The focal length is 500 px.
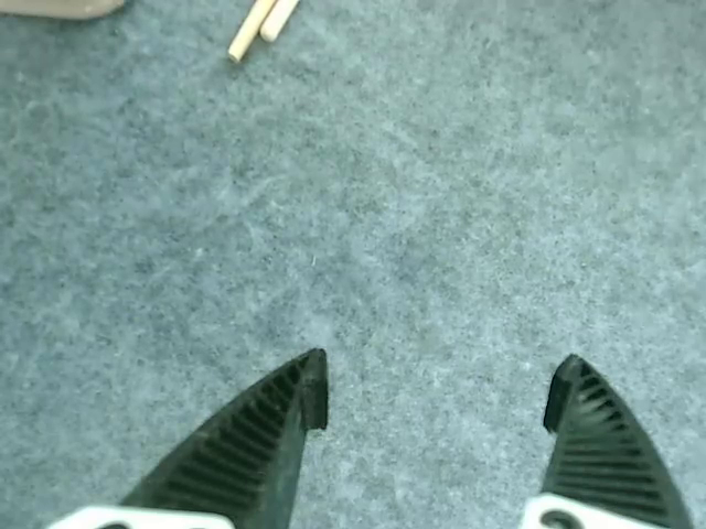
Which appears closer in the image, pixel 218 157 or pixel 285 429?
pixel 285 429

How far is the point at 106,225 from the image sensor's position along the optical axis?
0.507 ft

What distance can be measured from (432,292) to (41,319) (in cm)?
12.0

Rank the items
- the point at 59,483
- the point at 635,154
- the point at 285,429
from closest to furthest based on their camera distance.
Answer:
the point at 285,429, the point at 59,483, the point at 635,154

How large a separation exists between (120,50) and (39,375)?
10.5cm

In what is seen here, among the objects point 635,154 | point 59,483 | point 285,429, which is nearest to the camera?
point 285,429

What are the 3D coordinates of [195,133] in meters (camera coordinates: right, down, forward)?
(-0.056, -0.043, 0.163)

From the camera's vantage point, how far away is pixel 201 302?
15.5cm

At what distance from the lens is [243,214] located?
6.34 inches

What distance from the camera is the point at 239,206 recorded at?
6.35 inches

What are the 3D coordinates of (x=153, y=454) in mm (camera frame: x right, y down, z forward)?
(-63, 56, 147)

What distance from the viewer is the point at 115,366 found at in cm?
14.9

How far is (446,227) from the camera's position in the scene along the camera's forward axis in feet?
0.561

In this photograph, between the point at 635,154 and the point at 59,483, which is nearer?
the point at 59,483

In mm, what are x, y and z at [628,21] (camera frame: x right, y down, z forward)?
(103, -96, 196)

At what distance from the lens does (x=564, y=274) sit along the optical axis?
175 millimetres

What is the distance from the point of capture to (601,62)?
0.626 ft

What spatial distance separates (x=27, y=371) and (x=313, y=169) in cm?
10.5

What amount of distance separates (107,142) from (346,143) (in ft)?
0.251

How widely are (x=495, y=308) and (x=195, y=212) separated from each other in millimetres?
104

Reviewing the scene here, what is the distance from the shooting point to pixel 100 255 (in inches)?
6.02

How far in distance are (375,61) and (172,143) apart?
0.075 meters
